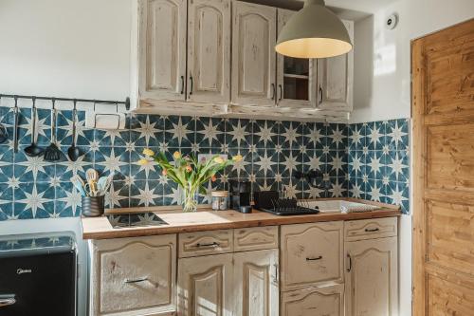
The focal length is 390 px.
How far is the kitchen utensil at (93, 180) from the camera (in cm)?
248.1
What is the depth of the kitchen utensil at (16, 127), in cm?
234.2
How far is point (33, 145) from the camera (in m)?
2.393
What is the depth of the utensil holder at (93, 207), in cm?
241.0
